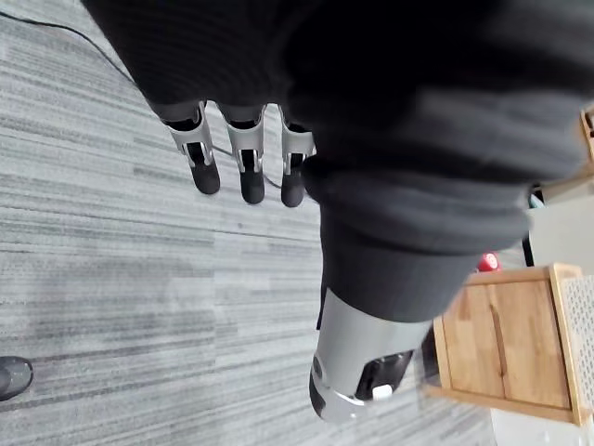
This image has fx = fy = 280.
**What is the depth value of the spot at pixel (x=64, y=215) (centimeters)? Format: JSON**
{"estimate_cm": 51.9}

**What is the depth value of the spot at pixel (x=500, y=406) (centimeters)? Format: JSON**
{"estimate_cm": 91.2}

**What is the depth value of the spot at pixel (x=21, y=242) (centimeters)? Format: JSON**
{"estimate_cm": 47.9}

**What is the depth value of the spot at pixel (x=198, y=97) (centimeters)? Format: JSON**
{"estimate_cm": 8.3}

